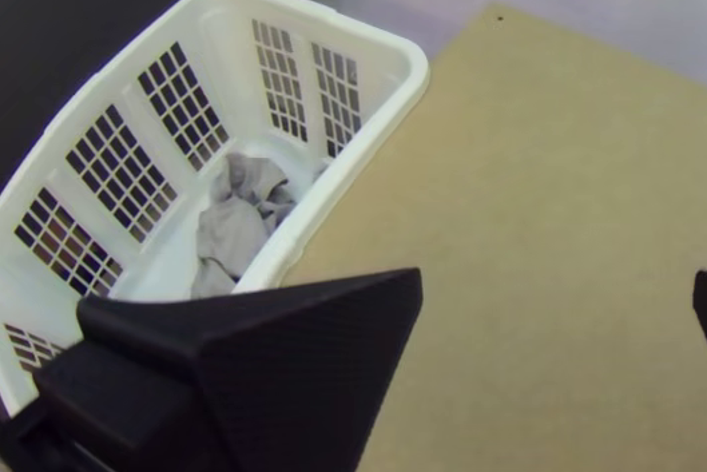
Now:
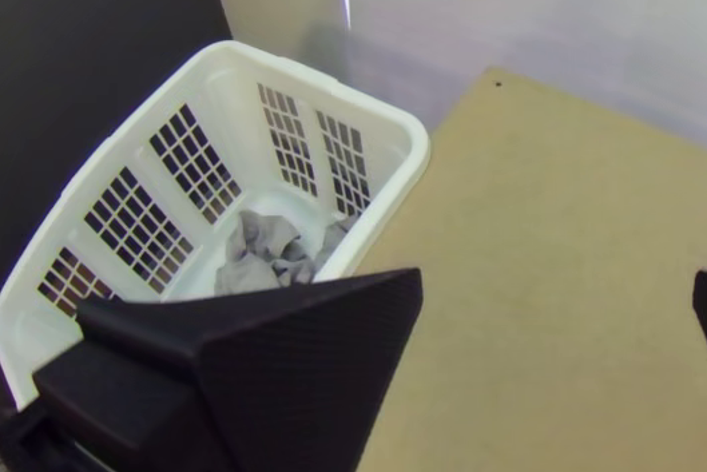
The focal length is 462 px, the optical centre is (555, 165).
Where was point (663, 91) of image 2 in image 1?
[665, 37]
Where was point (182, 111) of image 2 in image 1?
[173, 49]
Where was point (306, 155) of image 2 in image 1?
[298, 96]
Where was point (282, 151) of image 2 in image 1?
[273, 93]
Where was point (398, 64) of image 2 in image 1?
[394, 14]
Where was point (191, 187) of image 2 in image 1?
[178, 130]
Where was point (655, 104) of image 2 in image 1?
[656, 51]
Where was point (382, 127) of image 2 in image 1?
[380, 54]
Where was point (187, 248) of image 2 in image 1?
[171, 194]
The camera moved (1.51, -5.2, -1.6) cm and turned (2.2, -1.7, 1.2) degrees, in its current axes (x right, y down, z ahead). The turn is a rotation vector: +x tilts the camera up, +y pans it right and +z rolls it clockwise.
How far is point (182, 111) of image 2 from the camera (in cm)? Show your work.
Match in image 1: (173, 49)
Lens distortion: too large to triangulate
Estimated depth ≈ 47.6 cm
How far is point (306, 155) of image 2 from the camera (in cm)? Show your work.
Match in image 1: (298, 96)
Lens distortion: too large to triangulate
Estimated depth ≈ 58.3 cm
